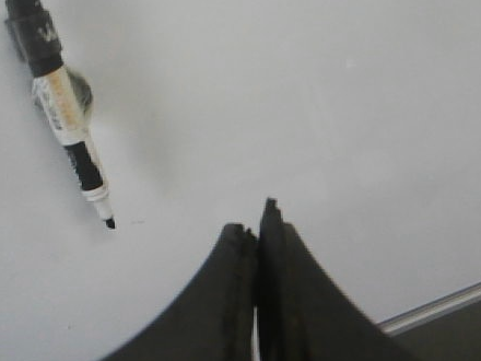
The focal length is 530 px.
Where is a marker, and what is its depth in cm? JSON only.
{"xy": [31, 24], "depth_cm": 26.3}
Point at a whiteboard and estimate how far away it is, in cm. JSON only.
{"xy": [387, 68], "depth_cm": 35.1}
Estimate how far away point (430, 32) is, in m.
0.350
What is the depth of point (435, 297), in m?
0.439
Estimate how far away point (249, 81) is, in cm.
33.0
